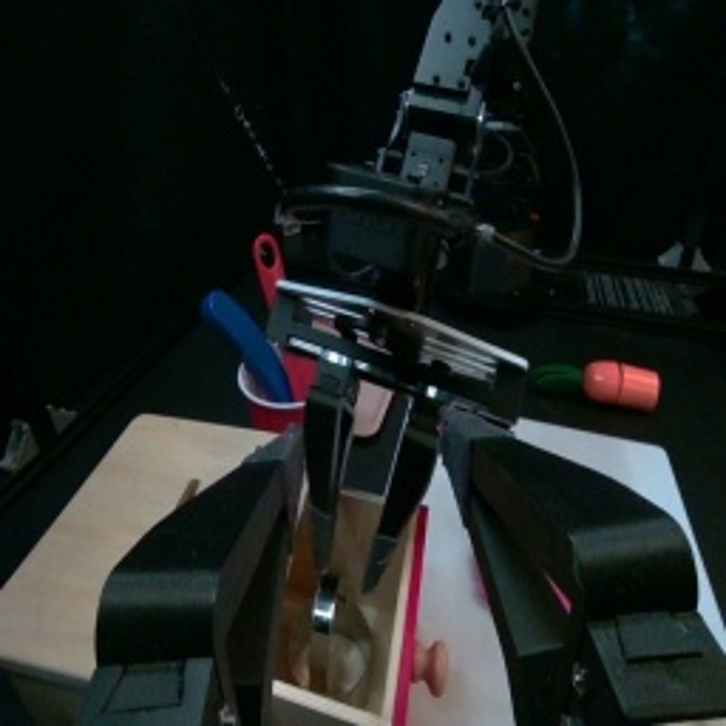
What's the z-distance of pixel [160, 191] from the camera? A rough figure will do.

approx. 24 in

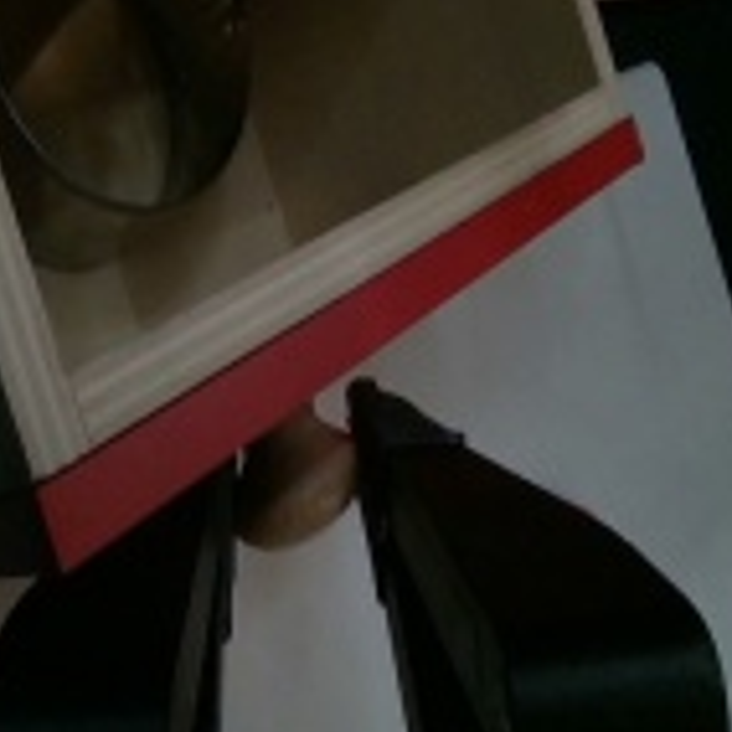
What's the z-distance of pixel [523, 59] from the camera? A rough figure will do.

approx. 5 in

